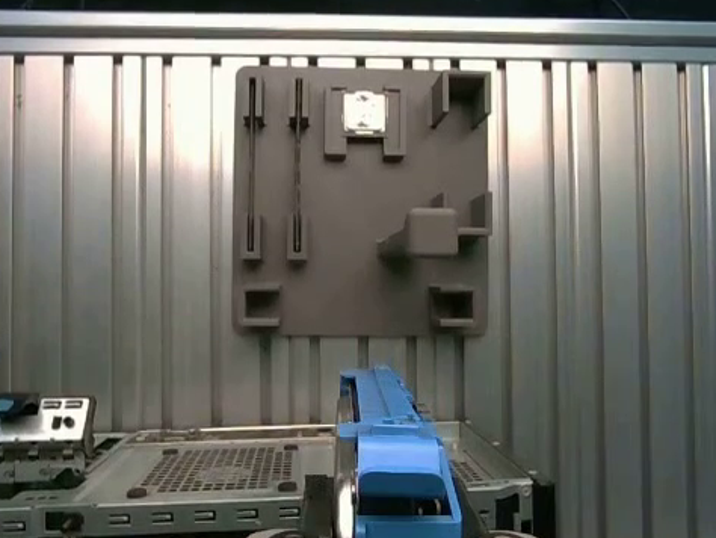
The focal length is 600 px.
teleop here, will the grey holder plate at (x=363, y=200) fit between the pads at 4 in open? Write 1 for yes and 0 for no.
0
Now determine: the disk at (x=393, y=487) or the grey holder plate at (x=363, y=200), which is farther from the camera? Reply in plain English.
The grey holder plate lies farther out.
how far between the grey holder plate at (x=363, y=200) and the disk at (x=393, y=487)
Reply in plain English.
Approximately 15.2 in.
